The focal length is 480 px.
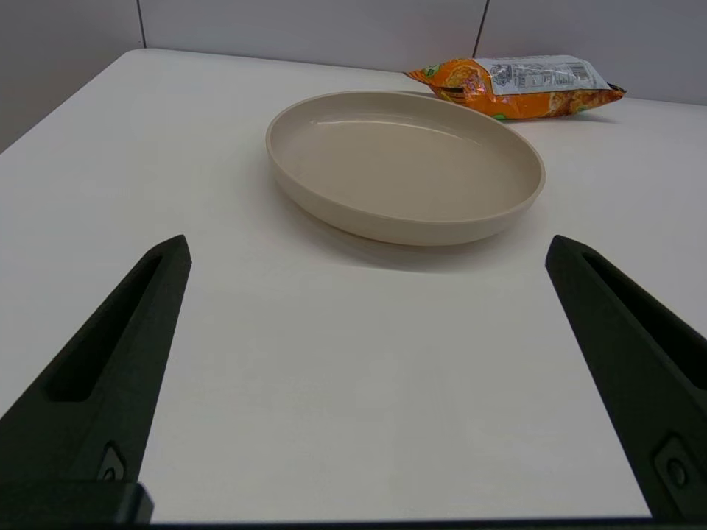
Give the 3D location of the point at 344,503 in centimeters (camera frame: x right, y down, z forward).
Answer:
(-0.4, 9.5, 18.7)

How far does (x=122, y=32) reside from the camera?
54.6 centimetres

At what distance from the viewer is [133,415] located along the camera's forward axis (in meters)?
0.081

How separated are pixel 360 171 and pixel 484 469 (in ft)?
0.792

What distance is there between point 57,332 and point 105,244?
0.073 m

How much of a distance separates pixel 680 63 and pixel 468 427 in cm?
58.5

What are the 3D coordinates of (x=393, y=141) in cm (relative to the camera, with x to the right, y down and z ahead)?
(3.4, -10.8, 41.8)

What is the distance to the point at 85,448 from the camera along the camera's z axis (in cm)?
6.4

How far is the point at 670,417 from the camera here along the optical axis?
0.079 meters

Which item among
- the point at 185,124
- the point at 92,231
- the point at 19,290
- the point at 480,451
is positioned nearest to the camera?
the point at 480,451

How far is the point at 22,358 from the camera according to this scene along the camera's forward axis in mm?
220

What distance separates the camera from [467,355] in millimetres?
252

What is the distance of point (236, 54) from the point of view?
0.567 meters

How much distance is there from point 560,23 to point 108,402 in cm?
62.6

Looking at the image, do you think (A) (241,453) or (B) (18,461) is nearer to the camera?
(B) (18,461)

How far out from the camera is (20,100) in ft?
1.946

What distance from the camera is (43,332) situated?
9.18 inches

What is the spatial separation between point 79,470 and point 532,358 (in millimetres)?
235

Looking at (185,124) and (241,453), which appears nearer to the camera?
(241,453)

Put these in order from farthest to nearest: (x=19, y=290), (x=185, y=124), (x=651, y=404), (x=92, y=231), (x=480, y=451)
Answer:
(x=185, y=124) → (x=92, y=231) → (x=19, y=290) → (x=480, y=451) → (x=651, y=404)

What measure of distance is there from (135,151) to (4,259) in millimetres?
142

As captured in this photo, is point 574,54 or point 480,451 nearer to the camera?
point 480,451

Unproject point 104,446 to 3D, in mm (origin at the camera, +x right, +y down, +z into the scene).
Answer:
(-38, 28, 70)
